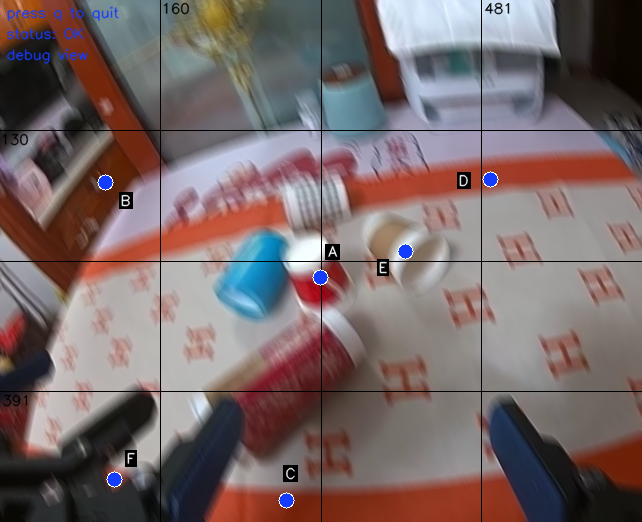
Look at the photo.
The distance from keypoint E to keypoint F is 19.4 inches.
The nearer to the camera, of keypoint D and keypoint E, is keypoint E.
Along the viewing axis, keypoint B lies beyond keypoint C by 55.4 inches.
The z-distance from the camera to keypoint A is 15.5 inches.
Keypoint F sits 14.3 inches from the camera.
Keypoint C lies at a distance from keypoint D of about 20.6 inches.
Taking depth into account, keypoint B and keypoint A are 73.2 inches apart.
